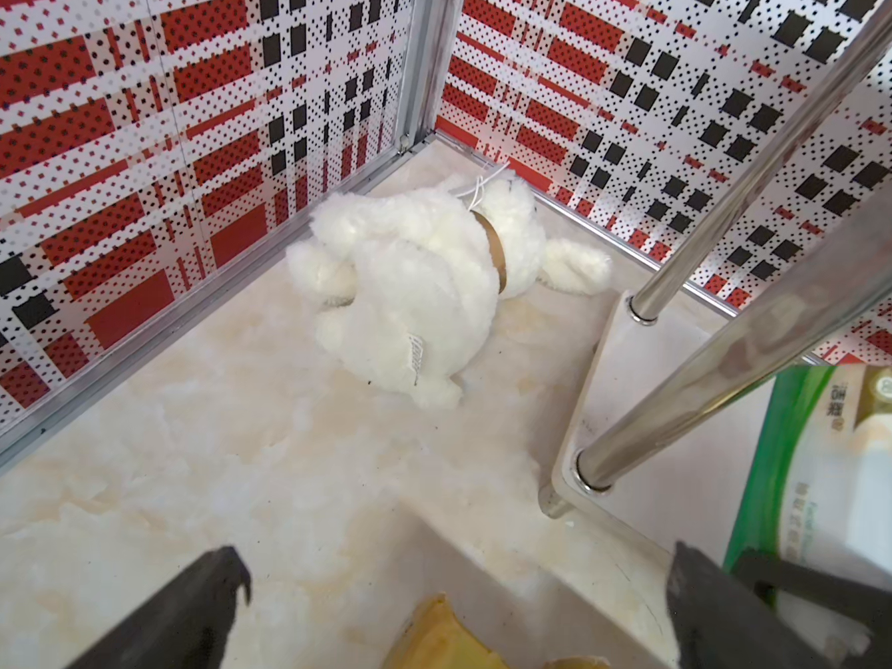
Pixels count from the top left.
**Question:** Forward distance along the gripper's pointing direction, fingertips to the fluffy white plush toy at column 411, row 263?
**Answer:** I'd say 21.3 cm.

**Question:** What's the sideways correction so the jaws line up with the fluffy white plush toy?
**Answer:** Should be 2.2 cm left.

